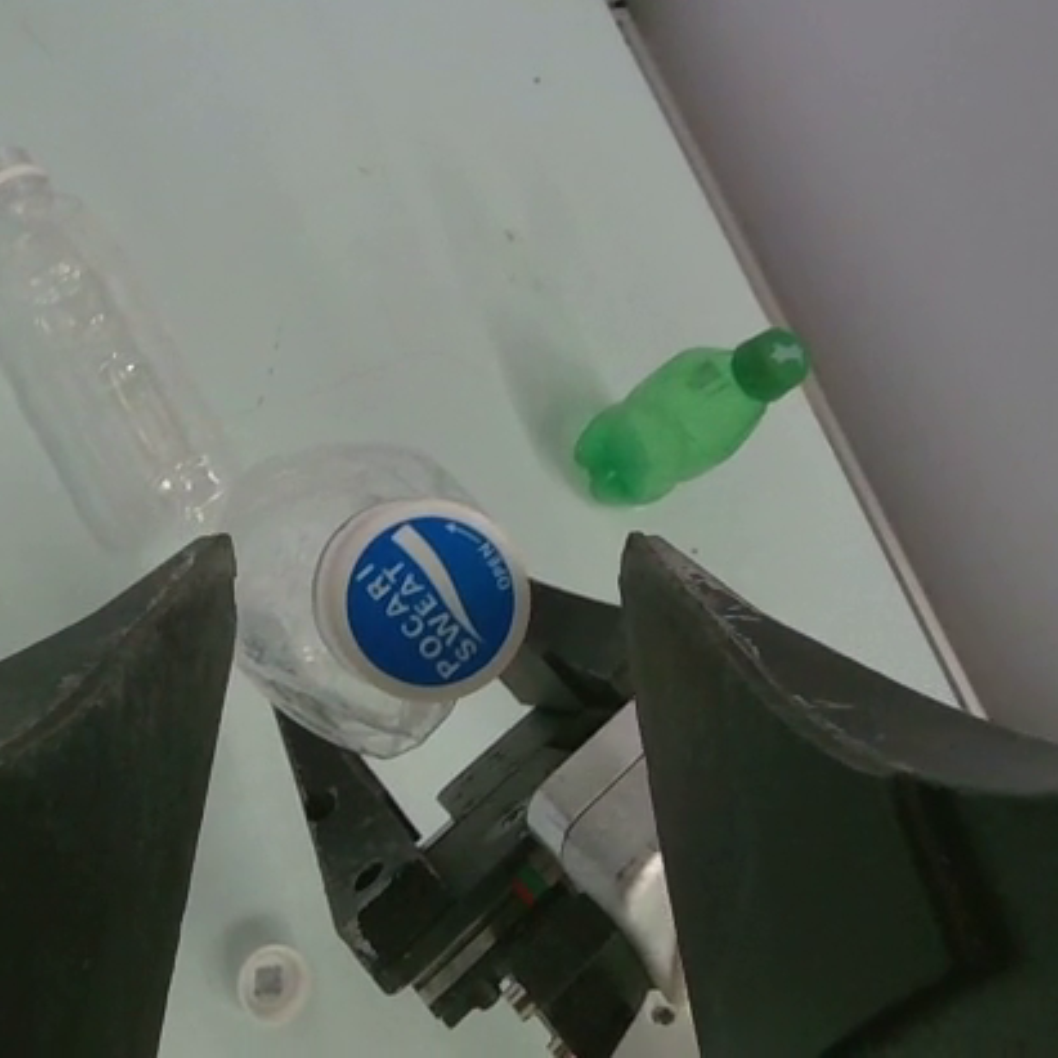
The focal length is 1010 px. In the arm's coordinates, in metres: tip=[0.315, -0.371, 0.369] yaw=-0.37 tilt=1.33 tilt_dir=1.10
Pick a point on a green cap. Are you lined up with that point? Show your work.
Green cap: pixel (770, 364)
Spot straight below the gripper: (413, 576)
Gap right in the picture ~ 0.243 m
Gap up in the picture ~ 0.183 m
Picture right, in the arm's axes = (cos(yaw), sin(yaw)) = (cos(-0.37), sin(-0.37)) = (0.932, -0.362)
Picture up, in the arm's axes = (-sin(yaw), cos(yaw)) = (0.362, 0.932)
Move = gap right * picture right + gap up * picture up = 0.243 * (0.932, -0.362) + 0.183 * (0.362, 0.932) = (0.293, 0.083) m
Goal = tip + move = (0.315, -0.371) + (0.293, 0.083) = (0.608, -0.288) m
Length of the move = sqrt(0.293**2 + 0.083**2) = 0.305 m
Lined up (within 0.02 m)? 0.305 >= 0.02, so no
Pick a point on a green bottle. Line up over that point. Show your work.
Green bottle: pixel (683, 420)
Spot straight below the gripper: (413, 576)
Gap right in the picture ~ 0.238 m
Gap up in the picture ~ 0.182 m
Picture right, in the arm's axes = (cos(yaw), sin(yaw)) = (cos(-0.37), sin(-0.37)) = (0.932, -0.362)
Picture up, in the arm's axes = (-sin(yaw), cos(yaw)) = (0.362, 0.932)
Move = gap right * picture right + gap up * picture up = 0.238 * (0.932, -0.362) + 0.182 * (0.362, 0.932) = (0.288, 0.083) m
Goal = tip + move = (0.315, -0.371) + (0.288, 0.083) = (0.603, -0.288) m
Length of the move = sqrt(0.288**2 + 0.083**2) = 0.300 m
Already lined up (within 0.02 m)? 0.300 >= 0.02, so no
